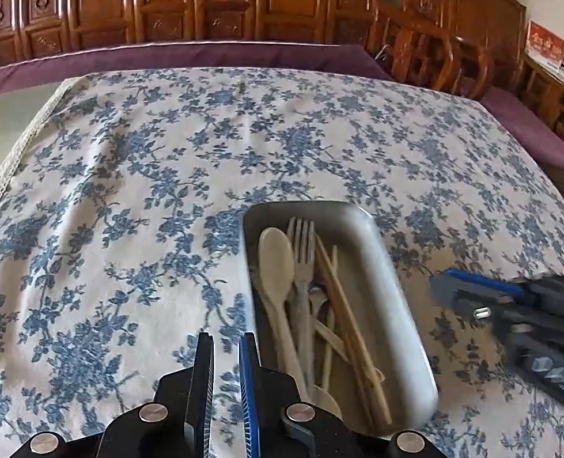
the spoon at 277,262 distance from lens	290 millimeters
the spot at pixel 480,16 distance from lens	1196 millimeters
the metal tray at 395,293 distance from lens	276 millimeters
